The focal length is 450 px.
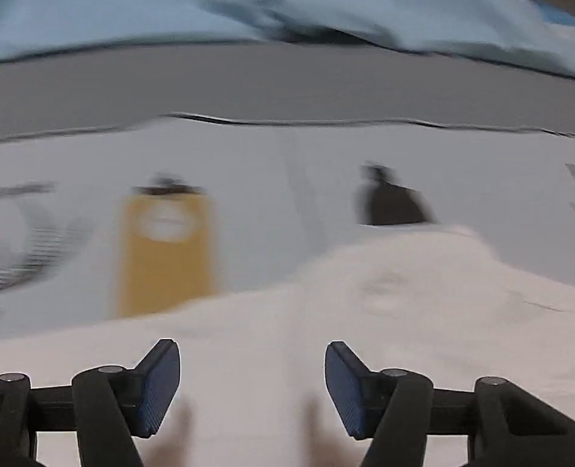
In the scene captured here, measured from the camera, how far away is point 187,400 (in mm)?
218

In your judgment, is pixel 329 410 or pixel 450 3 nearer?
pixel 329 410

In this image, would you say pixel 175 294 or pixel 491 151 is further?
pixel 491 151

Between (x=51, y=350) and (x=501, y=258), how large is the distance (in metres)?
0.307

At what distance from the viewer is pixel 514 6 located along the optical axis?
525mm

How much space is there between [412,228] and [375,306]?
0.077 m

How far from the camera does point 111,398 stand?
0.085 metres

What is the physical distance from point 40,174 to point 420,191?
0.296 m

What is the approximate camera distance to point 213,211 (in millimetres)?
306

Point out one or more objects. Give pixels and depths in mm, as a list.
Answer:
- pale printed cloth [267,175]: 337 mm
- white garment [389,332]: 260 mm

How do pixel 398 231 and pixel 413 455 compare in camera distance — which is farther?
pixel 398 231

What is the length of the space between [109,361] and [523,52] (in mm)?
613

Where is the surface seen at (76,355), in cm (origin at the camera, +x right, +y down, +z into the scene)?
(-11.5, 6.7, 22.4)

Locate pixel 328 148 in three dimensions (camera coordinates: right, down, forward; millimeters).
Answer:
(34, -70, 367)

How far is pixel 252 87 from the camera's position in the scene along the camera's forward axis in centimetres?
41.8

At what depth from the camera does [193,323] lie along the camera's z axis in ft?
0.817

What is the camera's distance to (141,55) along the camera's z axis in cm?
44.5

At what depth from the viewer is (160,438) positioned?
0.203 metres
